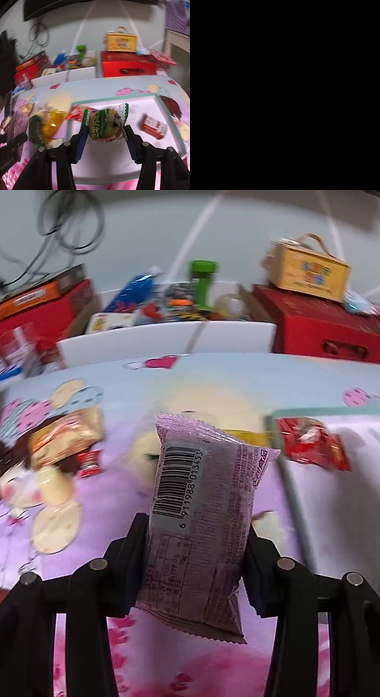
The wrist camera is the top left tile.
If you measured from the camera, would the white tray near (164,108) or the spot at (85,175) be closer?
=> That would be the spot at (85,175).
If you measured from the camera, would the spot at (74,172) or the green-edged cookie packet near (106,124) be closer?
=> That would be the green-edged cookie packet near (106,124).
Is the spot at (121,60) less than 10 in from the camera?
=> no
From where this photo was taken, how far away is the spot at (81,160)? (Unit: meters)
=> Somewhere near 0.170 m.
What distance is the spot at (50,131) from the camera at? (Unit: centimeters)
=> 21.1 cm from the camera.
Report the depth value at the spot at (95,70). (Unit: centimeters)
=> Estimated at 43.5 cm.
